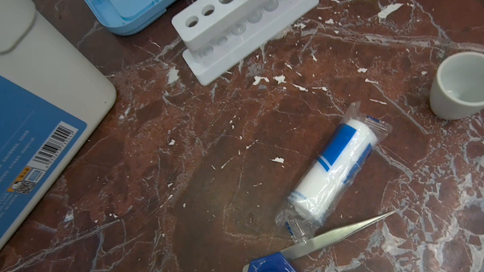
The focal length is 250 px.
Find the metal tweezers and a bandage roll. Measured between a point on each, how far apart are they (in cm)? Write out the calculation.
Metal tweezers: pixel (340, 231), depth: about 20.7 cm
Bandage roll: pixel (334, 170), depth: about 19.4 cm
Offset across the image: about 4.7 cm
Depth offset = 20.7 - 19.4 = 1.3 cm
Distance = sqrt(offset across the image^2 + depth offset^2) = sqrt(4.7^2 + 1.3^2) = 4.9 cm
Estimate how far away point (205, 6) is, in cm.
24.5
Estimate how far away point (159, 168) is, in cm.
25.6
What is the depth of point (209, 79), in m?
0.27
